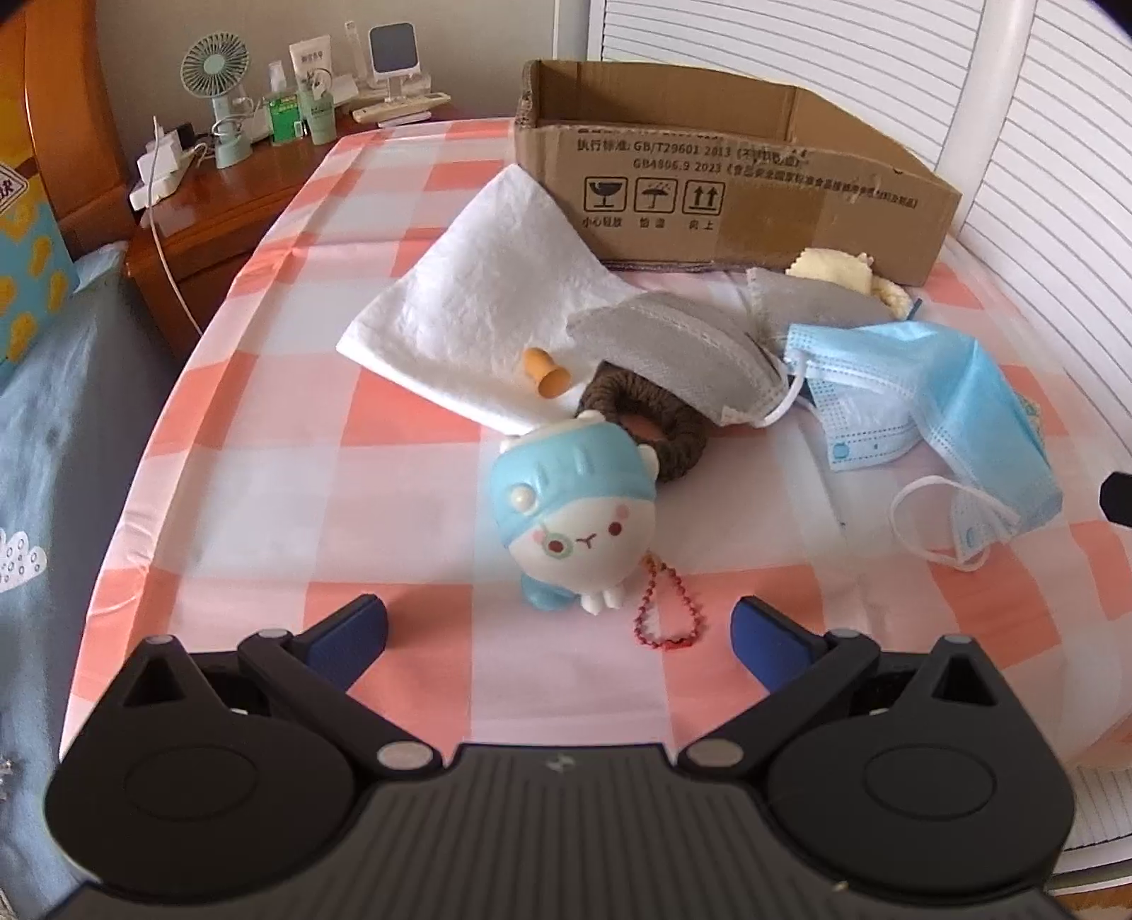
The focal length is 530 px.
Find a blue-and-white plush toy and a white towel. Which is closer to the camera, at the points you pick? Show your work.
Blue-and-white plush toy: at (572, 490), depth ~ 13.0 cm
White towel: at (497, 289), depth ~ 21.0 cm
Depths: 13.0 < 21.0
Closer: blue-and-white plush toy
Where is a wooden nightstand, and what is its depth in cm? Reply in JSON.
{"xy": [221, 212], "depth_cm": 43.8}
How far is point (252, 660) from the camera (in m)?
0.075
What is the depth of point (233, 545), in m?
0.161
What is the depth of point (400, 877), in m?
0.037
